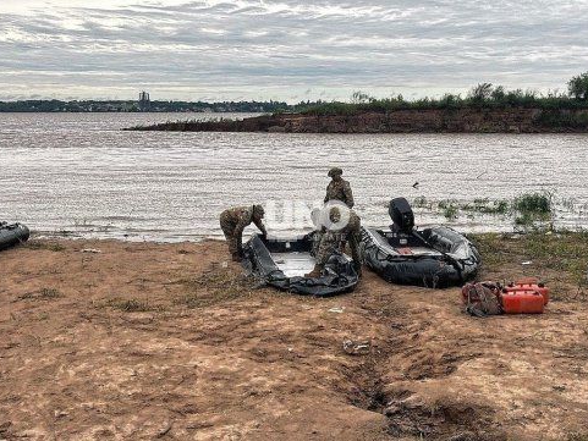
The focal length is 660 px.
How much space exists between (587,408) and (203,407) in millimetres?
3200

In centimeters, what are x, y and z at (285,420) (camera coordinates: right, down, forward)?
(-7, 165, 543)

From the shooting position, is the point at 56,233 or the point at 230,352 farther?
the point at 56,233

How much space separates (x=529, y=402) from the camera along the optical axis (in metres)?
5.51

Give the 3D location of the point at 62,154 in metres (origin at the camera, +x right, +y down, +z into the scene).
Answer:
(-13.87, -3.97, 40.02)

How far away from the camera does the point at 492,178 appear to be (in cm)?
2607

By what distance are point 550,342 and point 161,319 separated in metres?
4.48

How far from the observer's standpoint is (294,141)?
5379 cm

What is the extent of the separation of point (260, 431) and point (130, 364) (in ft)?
6.26

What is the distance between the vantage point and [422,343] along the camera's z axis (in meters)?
7.13

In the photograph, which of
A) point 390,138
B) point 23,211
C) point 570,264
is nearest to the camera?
point 570,264

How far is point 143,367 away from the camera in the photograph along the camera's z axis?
256 inches

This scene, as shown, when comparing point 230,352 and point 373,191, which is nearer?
point 230,352

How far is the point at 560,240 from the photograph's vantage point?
43.3 ft

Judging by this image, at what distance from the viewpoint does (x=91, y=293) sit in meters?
9.46

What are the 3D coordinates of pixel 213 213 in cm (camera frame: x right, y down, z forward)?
(-216, -20, 1782)

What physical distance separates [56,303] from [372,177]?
19095 mm

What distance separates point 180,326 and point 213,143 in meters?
43.8

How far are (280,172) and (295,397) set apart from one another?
22.7m

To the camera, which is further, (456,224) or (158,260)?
(456,224)

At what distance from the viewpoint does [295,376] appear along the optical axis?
20.7 feet

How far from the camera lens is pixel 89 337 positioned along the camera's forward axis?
24.3ft

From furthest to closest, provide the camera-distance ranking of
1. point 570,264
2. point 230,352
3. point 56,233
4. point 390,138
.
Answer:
point 390,138, point 56,233, point 570,264, point 230,352
